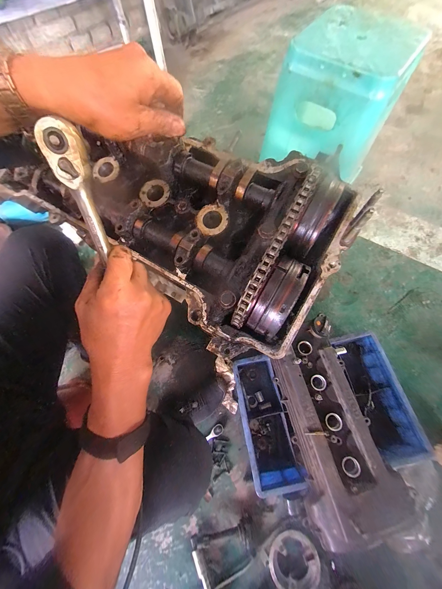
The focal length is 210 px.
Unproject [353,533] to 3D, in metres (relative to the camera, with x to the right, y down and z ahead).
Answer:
(0.241, 0.435, 0.381)

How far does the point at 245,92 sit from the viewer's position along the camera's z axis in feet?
3.827

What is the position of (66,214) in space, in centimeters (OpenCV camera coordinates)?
(-21.3, -11.0, 28.8)

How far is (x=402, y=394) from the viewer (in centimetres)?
53.7

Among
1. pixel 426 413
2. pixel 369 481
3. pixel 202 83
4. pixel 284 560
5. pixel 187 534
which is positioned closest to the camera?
pixel 369 481

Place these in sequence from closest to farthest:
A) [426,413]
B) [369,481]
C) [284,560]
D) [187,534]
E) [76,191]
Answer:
1. [76,191]
2. [369,481]
3. [284,560]
4. [187,534]
5. [426,413]

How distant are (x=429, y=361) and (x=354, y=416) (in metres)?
0.402

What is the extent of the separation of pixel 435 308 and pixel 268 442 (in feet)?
2.358

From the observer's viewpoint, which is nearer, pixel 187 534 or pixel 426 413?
pixel 187 534

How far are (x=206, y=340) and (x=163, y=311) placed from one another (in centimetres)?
51.7

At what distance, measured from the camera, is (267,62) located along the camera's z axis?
1.226 m

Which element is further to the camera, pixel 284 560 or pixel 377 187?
pixel 377 187

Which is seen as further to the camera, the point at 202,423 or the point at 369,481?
the point at 202,423

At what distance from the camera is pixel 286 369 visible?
54.3cm

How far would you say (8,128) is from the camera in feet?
0.667

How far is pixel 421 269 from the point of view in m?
0.780

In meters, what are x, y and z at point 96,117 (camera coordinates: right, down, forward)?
(-0.112, -0.160, 0.189)

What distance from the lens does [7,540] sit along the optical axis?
27.1 cm

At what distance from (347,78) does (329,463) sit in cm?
86.1

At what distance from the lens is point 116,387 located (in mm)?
203

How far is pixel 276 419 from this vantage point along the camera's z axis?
572 mm

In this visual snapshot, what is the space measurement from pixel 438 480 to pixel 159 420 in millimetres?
722

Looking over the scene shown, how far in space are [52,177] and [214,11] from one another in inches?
70.05
